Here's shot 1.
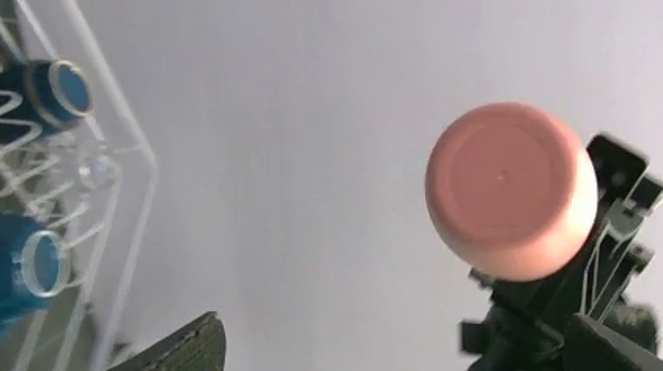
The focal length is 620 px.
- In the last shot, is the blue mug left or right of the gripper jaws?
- Left.
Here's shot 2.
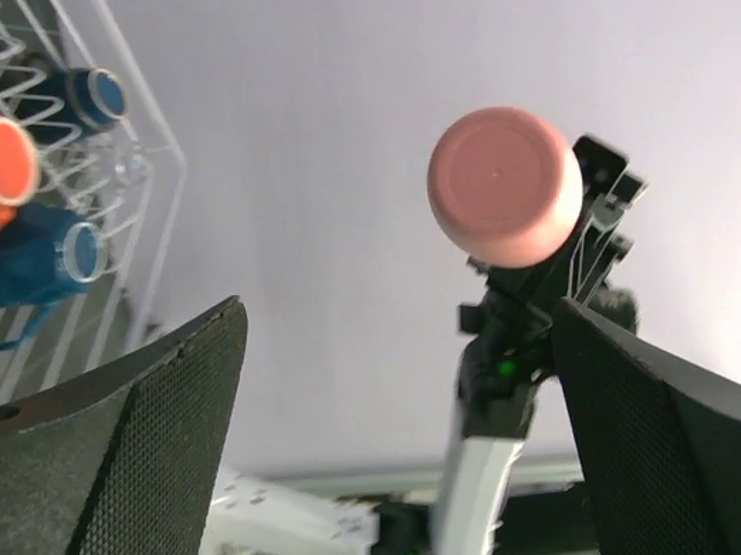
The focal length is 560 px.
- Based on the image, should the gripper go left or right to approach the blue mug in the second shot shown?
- Left.
